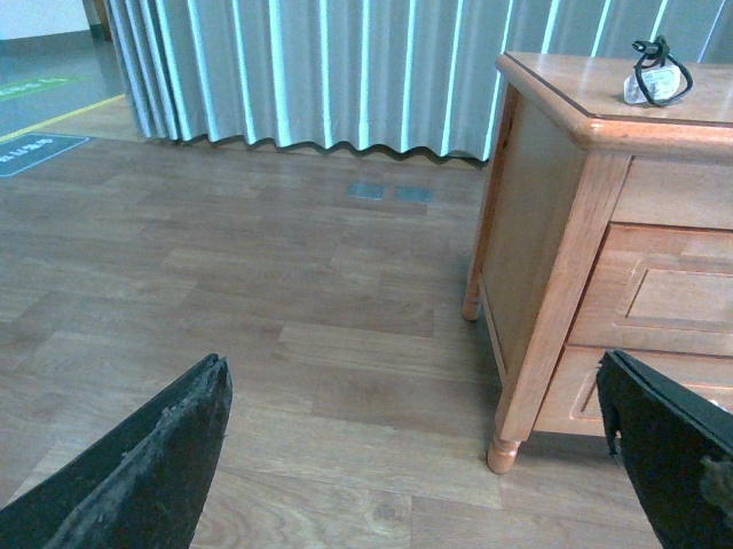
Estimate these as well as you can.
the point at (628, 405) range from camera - 90 millimetres
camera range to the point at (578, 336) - 508 millimetres
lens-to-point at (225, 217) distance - 1460 millimetres
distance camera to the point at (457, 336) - 975 millimetres
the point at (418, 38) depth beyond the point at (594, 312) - 1256 millimetres
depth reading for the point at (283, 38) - 1783 millimetres
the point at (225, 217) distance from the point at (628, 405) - 1477 millimetres
